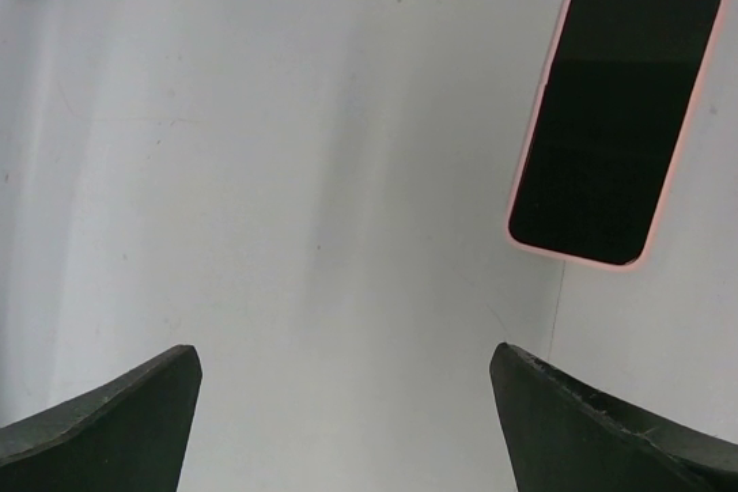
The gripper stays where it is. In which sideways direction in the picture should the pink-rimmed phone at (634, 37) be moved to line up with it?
Left.

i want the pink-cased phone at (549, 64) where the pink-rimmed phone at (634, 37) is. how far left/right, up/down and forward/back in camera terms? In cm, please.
Right by 3.7 centimetres, up by 0.6 centimetres, back by 2.0 centimetres.

